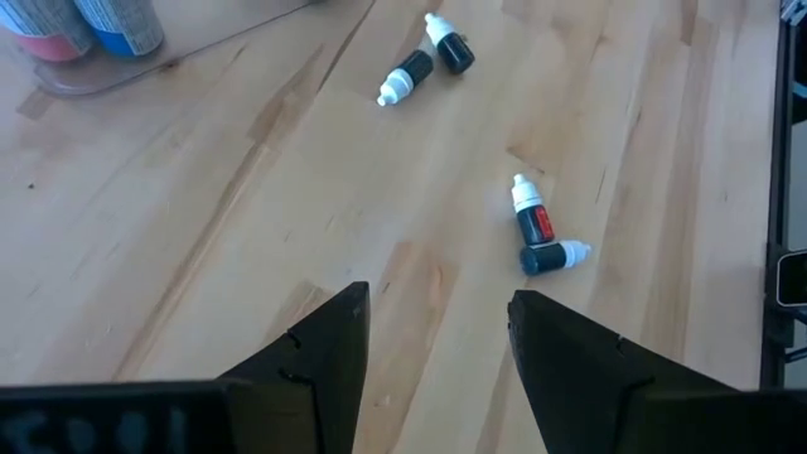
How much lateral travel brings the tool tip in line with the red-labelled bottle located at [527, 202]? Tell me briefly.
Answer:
Just about 6.7 cm to the right.
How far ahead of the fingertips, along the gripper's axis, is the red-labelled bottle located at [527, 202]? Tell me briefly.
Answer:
Approximately 15.8 cm.
